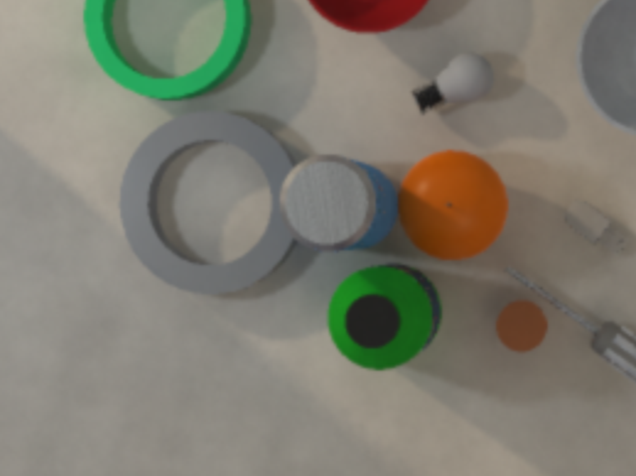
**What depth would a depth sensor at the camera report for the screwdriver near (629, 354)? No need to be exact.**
43 inches

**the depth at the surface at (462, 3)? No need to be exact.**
45 inches

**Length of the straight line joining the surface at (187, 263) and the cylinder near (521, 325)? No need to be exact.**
8 inches

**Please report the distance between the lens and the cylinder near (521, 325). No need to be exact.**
44 inches

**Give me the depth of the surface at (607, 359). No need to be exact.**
43 inches

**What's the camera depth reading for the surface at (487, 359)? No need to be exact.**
44 inches

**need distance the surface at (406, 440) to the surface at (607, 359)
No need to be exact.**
5 inches

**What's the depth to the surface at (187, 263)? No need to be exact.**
45 inches

